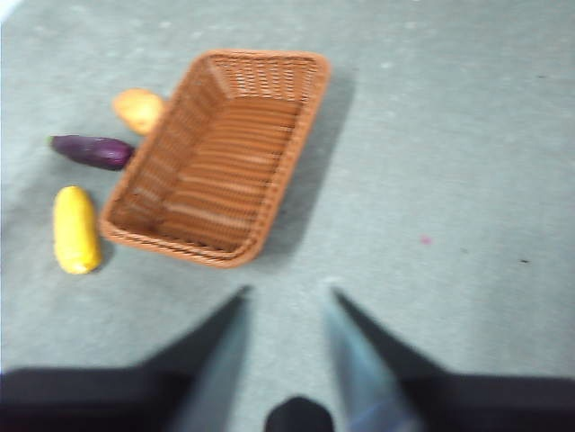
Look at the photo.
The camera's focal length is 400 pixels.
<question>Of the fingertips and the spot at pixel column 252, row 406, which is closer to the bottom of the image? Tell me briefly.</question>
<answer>The spot at pixel column 252, row 406 is nearer the bottom of the image than the fingertips.</answer>
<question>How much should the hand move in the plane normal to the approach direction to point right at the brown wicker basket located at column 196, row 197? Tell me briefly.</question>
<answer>Move 4.7 in left and 3.4 in down.</answer>
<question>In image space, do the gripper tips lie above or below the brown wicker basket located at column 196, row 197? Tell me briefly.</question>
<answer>In the 2D image, the gripper tips are below the brown wicker basket located at column 196, row 197.</answer>
